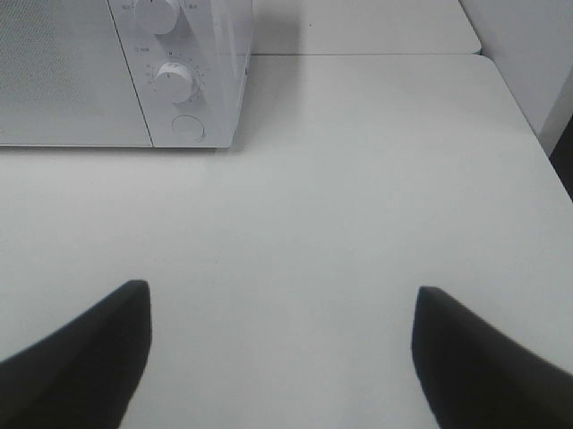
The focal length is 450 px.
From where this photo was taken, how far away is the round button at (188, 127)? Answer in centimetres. Around 49.9 centimetres
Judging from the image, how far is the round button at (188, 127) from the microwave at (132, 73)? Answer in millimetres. Around 80 millimetres
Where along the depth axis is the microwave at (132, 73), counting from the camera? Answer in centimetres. Around 45.1 centimetres
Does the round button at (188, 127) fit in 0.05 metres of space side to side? Yes
